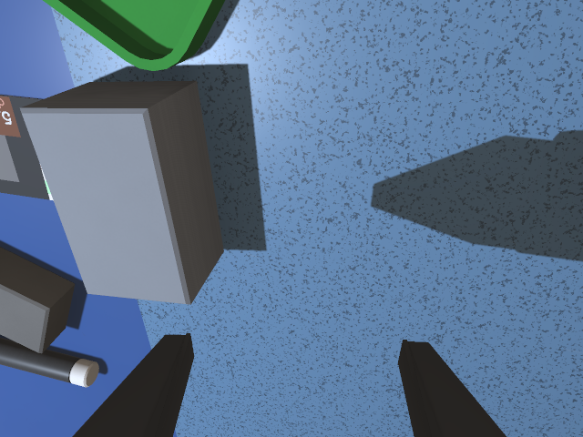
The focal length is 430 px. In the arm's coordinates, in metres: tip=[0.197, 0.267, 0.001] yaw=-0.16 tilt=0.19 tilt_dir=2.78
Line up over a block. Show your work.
Block: at (131, 186)
Going straight down, the gripper lands at: (333, 211)
Offset right in the image ≈ -0.070 m
Offset up in the image ≈ 0.025 m
Image right, in the arm's axes = (cos(yaw), sin(yaw)) = (cos(-0.16), sin(-0.16)) = (0.987, -0.159)
Image up, in the arm's axes = (-sin(yaw), cos(yaw)) = (0.159, 0.987)
Move = offset right × image right + offset up × image up = -0.070 × (0.987, -0.159) + 0.025 × (0.159, 0.987) = (-0.065, 0.036) m
Goal = tip + move = (0.197, 0.267) + (-0.065, 0.036) = (0.132, 0.303) m
Length of the move = √((-0.065)² + 0.036²) = 0.074 m
Lined up before moving (within 0.02 m)? 0.074 ≥ 0.02, so no
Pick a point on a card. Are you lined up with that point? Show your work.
Card: at (19, 152)
Going straight down, the gripper lands at: (333, 211)
Offset right in the image ≈ -0.158 m
Offset up in the image ≈ 0.013 m
Image right, in the arm's axes = (cos(yaw), sin(yaw)) = (cos(-0.16), sin(-0.16)) = (0.987, -0.159)
Image up, in the arm's axes = (-sin(yaw), cos(yaw)) = (0.159, 0.987)
Move = offset right × image right + offset up × image up = -0.158 × (0.987, -0.159) + 0.013 × (0.159, 0.987) = (-0.154, 0.038) m
Goal = tip + move = (0.197, 0.267) + (-0.154, 0.038) = (0.043, 0.305) m
Length of the move = √((-0.154)² + 0.038²) = 0.159 m
Lined up (within 0.02 m)? 0.159 ≥ 0.02, so no
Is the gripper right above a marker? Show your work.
Marker: at (48, 363)
Going straight down, the gripper lands at: (333, 211)
Offset right in the image ≈ -0.176 m
Offset up in the image ≈ -0.131 m
Image right, in the arm's axes = (cos(yaw), sin(yaw)) = (cos(-0.16), sin(-0.16)) = (0.987, -0.159)
Image up, in the arm's axes = (-sin(yaw), cos(yaw)) = (0.159, 0.987)
Move = offset right × image right + offset up × image up = -0.176 × (0.987, -0.159) + (-0.131) × (0.159, 0.987) = (-0.195, -0.101) m
Goal = tip + move = (0.197, 0.267) + (-0.195, -0.101) = (0.002, 0.166) m
Length of the move = √((-0.195)² + (-0.101)²) = 0.220 m
Lined up (within 0.02 m)? 0.220 ≥ 0.02, so no
